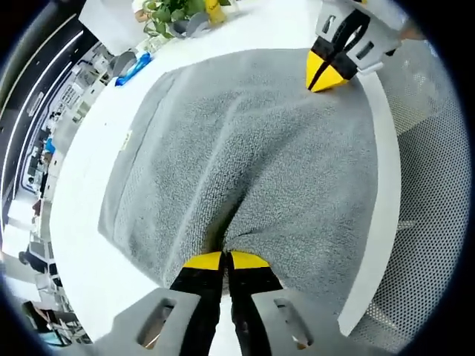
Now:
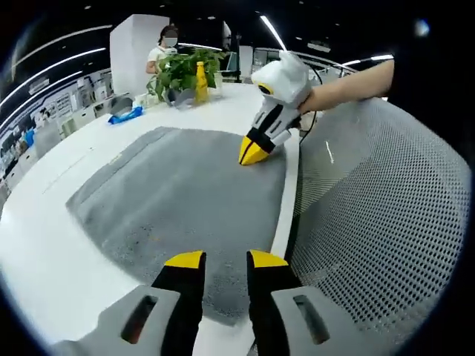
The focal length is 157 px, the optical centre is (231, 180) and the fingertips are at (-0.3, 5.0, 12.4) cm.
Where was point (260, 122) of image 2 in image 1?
[333, 32]
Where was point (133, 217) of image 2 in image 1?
[186, 221]
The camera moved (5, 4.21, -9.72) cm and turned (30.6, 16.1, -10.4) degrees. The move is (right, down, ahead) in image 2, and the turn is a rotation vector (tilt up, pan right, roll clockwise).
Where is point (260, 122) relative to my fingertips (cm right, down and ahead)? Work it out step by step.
Match in image 1: (333, 32)
Lens distortion: too large to triangulate
Depth ≈ 25.7 cm
Right of the camera ≈ 5.1 cm
Down from the camera ≈ -10.0 cm
Offset = (right, down, depth) - fingertips = (5.1, -10.0, 25.7) - (-0.3, 5.0, 12.4) = (5.4, -15.0, 13.3) cm
Is that point where the fingertips would close? no
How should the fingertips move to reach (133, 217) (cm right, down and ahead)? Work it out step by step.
Match in image 1: (186, 221)
Lens distortion: significant, but it mostly cancels in the depth
With the camera's turn undone = (186, 221) rotated by (-30.6, -16.1, 10.4) degrees = (79, 337)
Disparity in y = 337 - 217 = 120 px
Pixels from centre = 337 - 180 = 157 px
Depth = (focal length · move down - pixels from centre · move ahead) / disparity = (157 · 4.21 - 157 · (-9.72)) / 120 = (660.97 - (-1526.04)) / 120 = 2187.01 / 120 = 18.2 cm
Right of the camera ≈ -13.6 cm
Down from the camera ≈ 5.2 cm
Offset = (right, down, depth) - fingertips = (-13.6, 5.2, 18.2) - (-0.3, 5.0, 12.4) = (-13.3, 0.2, 5.8) cm
Is that point where the fingertips would close? no
